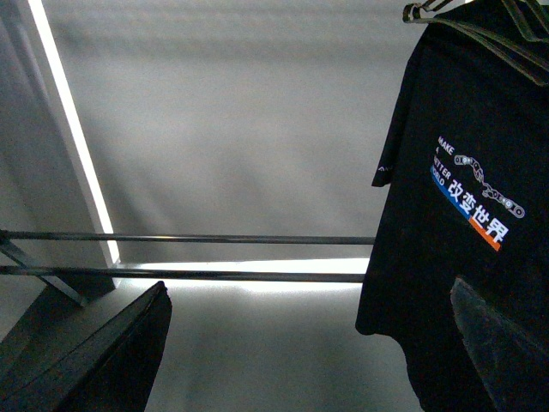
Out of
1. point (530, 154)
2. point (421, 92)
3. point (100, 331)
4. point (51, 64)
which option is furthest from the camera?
point (51, 64)

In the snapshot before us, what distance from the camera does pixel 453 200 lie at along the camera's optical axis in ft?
1.927

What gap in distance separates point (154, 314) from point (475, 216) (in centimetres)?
56.9

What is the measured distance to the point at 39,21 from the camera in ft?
3.604

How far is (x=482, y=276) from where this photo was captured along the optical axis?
0.526 meters

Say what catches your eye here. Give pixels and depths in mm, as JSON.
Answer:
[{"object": "printed black T-shirt", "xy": [463, 171], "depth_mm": 555}]

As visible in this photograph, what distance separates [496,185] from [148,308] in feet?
1.768

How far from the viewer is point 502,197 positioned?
47.9cm

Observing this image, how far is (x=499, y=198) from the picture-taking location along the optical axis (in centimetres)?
48.3

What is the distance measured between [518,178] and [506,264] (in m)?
0.122

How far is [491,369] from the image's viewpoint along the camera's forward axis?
8.0 cm

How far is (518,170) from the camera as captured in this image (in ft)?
1.459

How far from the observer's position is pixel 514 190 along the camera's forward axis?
45.5cm

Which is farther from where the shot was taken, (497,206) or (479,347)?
(497,206)

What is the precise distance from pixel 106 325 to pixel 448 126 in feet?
2.067

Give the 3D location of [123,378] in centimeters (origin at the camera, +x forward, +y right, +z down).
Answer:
(7.3, -3.3, 3.7)

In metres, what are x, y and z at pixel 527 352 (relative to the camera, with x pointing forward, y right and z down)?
(0.070, 0.053, 0.030)

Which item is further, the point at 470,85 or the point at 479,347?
the point at 470,85
